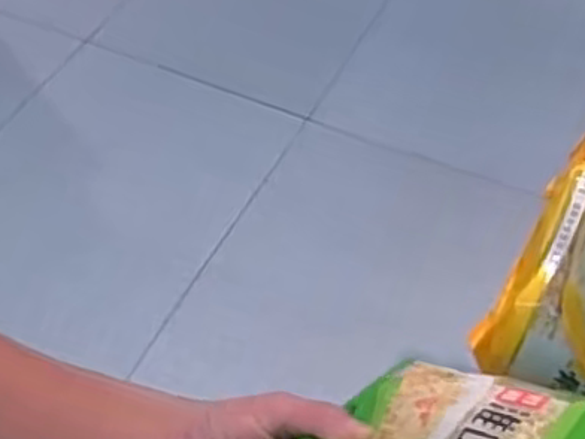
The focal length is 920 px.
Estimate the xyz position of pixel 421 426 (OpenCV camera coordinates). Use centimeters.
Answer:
(7.1, 11.3, 51.5)

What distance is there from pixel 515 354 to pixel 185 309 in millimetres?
1302

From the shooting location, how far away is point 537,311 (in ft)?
2.185

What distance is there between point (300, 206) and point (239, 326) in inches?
11.33

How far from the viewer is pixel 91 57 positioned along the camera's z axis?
7.267 ft

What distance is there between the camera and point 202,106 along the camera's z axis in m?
2.103

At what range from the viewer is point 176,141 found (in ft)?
6.869

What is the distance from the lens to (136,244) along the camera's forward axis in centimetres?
200.6

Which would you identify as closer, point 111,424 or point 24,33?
point 111,424

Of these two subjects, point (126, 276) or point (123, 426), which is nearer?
point (123, 426)

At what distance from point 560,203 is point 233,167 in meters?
1.365

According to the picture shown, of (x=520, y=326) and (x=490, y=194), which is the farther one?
(x=490, y=194)

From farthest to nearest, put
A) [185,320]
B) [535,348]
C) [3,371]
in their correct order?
[185,320], [535,348], [3,371]

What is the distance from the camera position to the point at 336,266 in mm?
1957

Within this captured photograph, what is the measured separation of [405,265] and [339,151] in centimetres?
28.3

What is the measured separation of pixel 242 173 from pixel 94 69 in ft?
1.562

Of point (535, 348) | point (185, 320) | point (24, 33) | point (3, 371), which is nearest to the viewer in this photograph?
point (3, 371)

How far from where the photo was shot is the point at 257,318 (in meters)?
1.909

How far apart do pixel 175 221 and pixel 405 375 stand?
1.497 metres

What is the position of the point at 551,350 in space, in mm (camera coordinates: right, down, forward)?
(184, 92, 655)

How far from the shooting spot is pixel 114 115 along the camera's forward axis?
7.054 feet

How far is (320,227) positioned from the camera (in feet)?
6.504

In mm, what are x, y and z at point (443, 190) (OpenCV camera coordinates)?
(323, -62, 1954)
